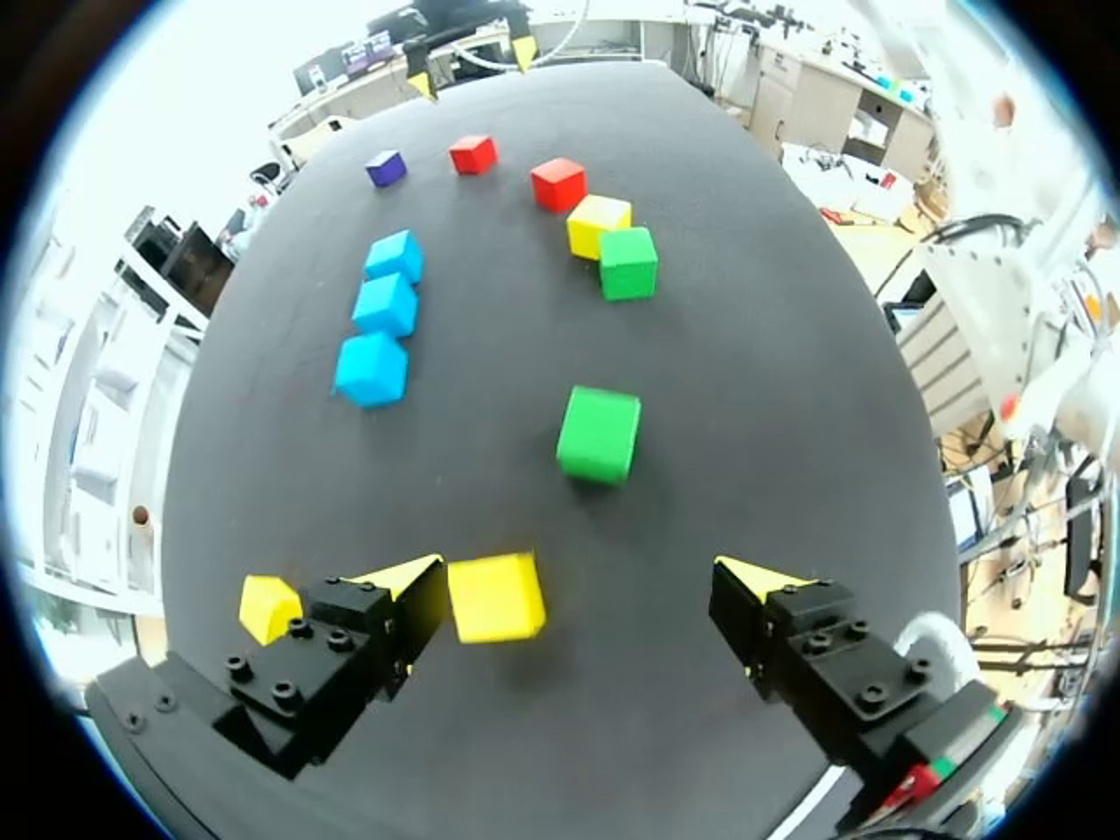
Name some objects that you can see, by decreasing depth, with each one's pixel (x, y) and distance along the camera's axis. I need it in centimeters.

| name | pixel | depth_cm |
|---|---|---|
| purple cube | [387, 167] | 27.7 |
| red cube | [476, 154] | 25.8 |
| red cube | [560, 184] | 21.7 |
| blue cube | [401, 252] | 20.2 |
| yellow cube | [594, 216] | 19.4 |
| blue cube | [389, 305] | 18.6 |
| green cube | [629, 256] | 18.0 |
| blue cube | [371, 370] | 17.0 |
| green cube | [597, 440] | 14.7 |
| yellow cube | [494, 599] | 12.7 |

